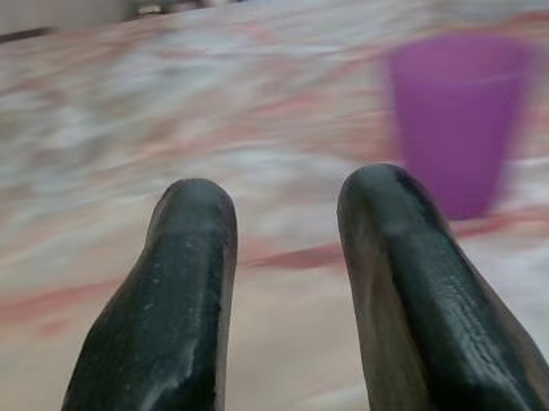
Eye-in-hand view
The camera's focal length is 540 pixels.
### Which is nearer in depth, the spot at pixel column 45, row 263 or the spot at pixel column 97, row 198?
the spot at pixel column 45, row 263

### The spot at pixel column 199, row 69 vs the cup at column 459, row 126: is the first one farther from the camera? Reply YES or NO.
YES

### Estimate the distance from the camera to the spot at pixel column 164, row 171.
about 14.5 inches

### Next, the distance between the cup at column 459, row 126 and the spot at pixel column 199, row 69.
about 15.6 inches

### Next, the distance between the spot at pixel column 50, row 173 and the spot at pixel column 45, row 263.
about 4.9 inches

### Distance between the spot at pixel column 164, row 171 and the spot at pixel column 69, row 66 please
about 16.0 inches

